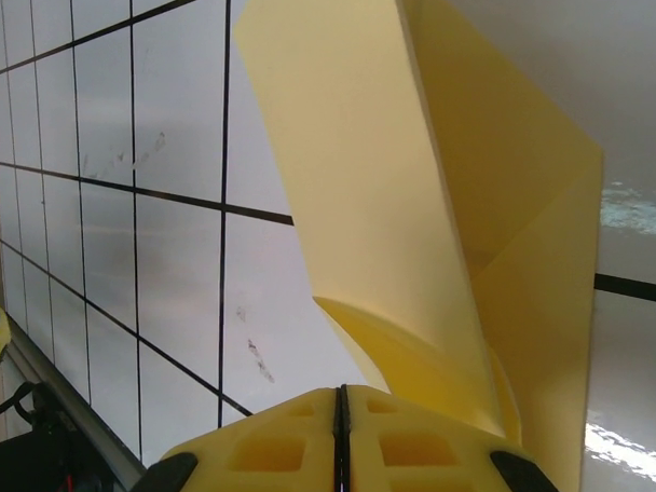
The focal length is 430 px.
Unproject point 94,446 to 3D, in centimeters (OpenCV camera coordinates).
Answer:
(-20.5, 17.6, 37.1)

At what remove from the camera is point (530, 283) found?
11.4 centimetres

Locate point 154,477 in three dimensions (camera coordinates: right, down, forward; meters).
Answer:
(-0.024, 0.032, 0.058)

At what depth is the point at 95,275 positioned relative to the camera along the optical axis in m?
0.337

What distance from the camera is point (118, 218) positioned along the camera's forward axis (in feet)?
0.970

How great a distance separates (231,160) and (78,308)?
264mm

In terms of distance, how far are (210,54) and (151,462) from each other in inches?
10.69

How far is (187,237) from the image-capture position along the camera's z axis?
0.235 metres

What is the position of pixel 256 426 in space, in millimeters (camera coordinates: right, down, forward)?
(-12, 30, 71)

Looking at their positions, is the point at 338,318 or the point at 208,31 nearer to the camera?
the point at 338,318

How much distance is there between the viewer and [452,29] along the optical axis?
121mm

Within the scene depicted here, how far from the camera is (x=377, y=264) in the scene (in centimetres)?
13.6

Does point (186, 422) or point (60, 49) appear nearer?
point (186, 422)

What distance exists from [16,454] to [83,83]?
328mm

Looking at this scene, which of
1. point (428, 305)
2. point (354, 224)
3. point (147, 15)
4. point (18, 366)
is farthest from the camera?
point (18, 366)

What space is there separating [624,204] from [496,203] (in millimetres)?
30

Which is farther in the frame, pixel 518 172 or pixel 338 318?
pixel 338 318

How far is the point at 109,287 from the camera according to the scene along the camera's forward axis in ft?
1.045

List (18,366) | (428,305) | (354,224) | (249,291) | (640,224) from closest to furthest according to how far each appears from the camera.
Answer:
1. (640,224)
2. (428,305)
3. (354,224)
4. (249,291)
5. (18,366)

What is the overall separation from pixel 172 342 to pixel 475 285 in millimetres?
199

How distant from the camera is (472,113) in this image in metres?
0.120

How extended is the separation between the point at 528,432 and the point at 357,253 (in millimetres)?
73

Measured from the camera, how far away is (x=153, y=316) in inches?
10.73
